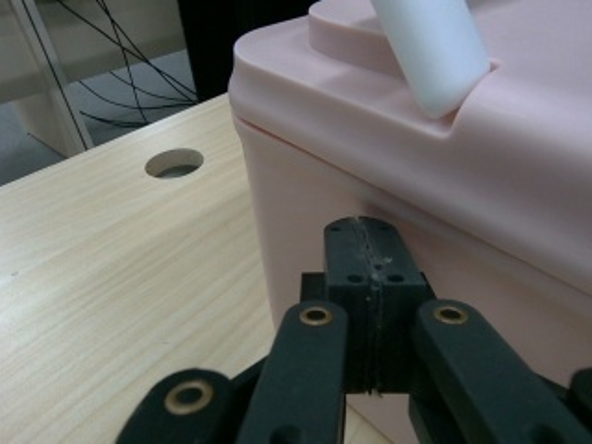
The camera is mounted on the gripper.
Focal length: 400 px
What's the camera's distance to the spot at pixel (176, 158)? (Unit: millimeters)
Approximately 379 millimeters.
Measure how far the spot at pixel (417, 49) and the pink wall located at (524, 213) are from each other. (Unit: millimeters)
Approximately 46 millimeters.
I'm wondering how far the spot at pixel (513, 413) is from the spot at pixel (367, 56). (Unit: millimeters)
Approximately 93 millimeters.
